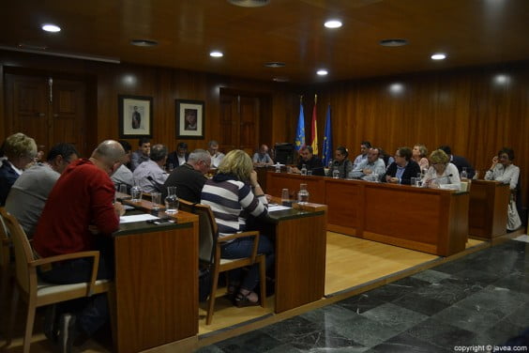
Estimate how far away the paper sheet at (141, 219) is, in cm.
296.5
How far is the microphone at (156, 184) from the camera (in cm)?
472.7
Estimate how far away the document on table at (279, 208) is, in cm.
371.7
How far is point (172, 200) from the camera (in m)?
3.17
